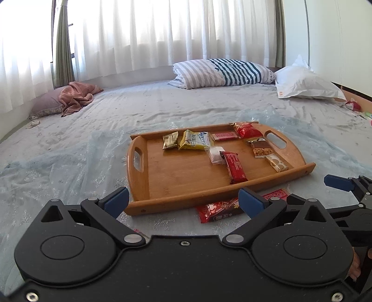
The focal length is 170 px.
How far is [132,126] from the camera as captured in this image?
0.546 metres

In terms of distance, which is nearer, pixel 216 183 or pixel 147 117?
pixel 216 183

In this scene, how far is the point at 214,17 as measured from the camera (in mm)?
1388

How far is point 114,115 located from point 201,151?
49.9 cm

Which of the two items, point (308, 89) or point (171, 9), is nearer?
point (308, 89)

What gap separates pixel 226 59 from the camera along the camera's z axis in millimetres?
1483

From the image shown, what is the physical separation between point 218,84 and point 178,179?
1078mm

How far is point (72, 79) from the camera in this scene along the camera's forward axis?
1314 mm

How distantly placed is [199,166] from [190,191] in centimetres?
7.6

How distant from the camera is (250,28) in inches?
58.07

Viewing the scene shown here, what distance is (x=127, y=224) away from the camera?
0.231 metres

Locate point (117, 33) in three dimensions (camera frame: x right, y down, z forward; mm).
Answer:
(-651, -1078, 1307)

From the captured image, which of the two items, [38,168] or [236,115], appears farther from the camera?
[236,115]

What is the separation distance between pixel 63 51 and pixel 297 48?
2244mm

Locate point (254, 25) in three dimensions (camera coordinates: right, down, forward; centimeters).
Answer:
(76.2, -133.8, 145.3)

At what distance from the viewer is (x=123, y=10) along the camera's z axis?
3.939 feet

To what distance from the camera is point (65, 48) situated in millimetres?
1116
